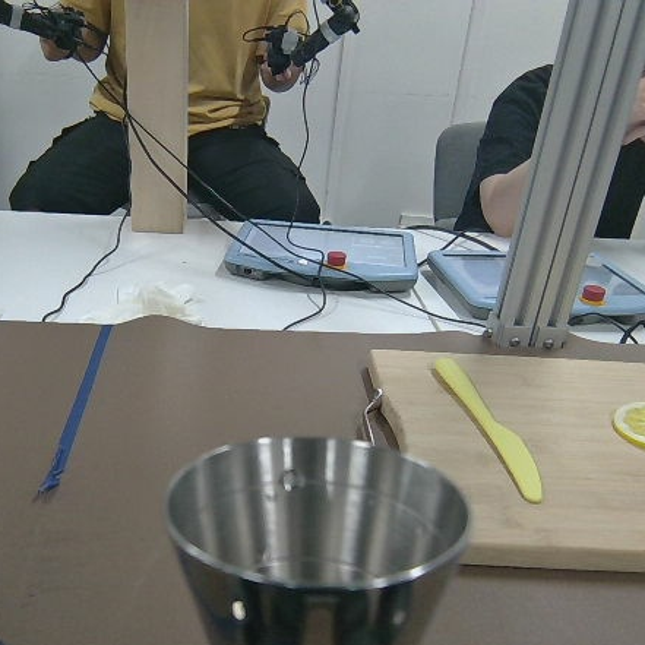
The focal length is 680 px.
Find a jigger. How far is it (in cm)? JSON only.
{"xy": [318, 547], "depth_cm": 11.8}
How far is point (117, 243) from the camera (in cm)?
115.5
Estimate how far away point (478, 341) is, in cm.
63.8
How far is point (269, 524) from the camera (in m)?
0.119
